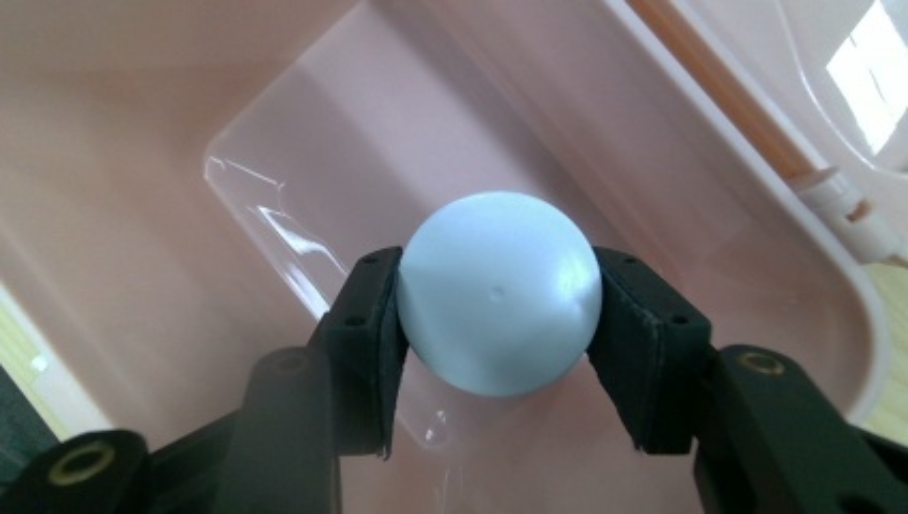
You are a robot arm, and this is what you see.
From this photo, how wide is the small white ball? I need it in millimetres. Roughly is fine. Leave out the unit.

40

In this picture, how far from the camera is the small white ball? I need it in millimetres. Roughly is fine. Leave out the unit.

88

